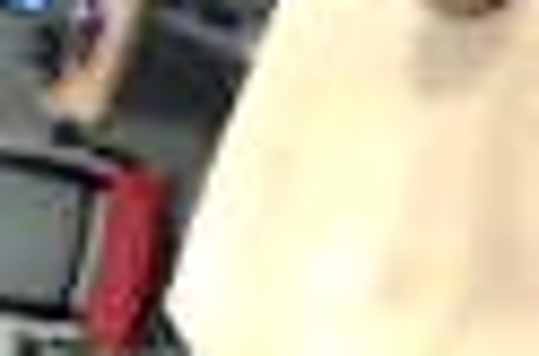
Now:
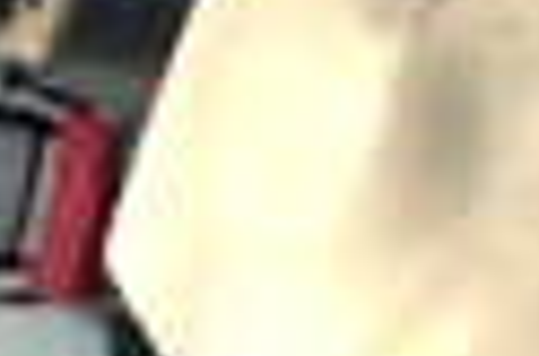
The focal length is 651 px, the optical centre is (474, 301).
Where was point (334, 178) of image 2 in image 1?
[391, 236]
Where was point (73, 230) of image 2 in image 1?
[125, 282]
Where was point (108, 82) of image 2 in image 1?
[158, 139]
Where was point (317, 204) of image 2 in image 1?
[375, 260]
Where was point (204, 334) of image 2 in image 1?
out of view
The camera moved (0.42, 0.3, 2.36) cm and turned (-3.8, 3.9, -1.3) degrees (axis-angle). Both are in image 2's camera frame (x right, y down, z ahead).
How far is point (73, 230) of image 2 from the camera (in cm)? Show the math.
In image 1: (125, 282)
Lens distortion: too large to triangulate
Depth ≈ 144.3 cm
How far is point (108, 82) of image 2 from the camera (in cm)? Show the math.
In image 1: (158, 139)
Lens distortion: too large to triangulate
Depth ≈ 224.3 cm
